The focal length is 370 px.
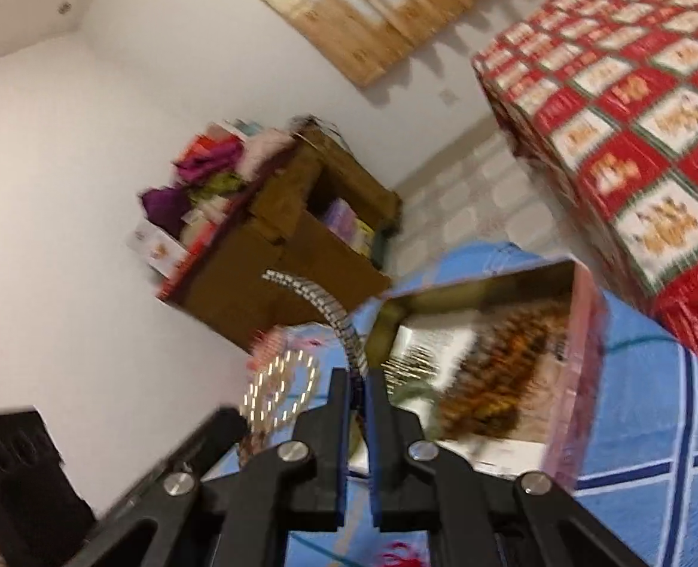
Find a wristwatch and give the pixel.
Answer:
(328, 307)

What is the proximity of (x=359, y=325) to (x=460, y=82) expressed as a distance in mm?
1861

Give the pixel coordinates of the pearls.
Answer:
(283,381)

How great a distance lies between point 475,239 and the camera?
1448mm

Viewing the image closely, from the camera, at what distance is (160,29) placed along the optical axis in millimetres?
1667

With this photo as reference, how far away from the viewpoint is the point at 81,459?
0.872 m

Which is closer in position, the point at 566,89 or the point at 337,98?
the point at 566,89

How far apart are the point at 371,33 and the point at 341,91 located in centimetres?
39.7

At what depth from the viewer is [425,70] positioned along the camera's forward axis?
5.716 ft

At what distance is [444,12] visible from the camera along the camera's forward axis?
1.446 meters

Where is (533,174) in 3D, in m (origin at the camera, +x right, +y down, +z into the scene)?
(0.784, -0.467, 1.376)

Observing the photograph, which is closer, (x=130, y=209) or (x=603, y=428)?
(x=603, y=428)

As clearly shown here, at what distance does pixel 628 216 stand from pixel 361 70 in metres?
1.876

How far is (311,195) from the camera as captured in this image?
1865 mm

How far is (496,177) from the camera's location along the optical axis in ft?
5.261

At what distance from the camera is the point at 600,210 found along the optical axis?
278 millimetres

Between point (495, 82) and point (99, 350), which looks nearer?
point (495, 82)

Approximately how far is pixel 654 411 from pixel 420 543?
0.163 meters

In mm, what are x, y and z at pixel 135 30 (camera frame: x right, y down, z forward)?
(-1395, -1656, 1659)
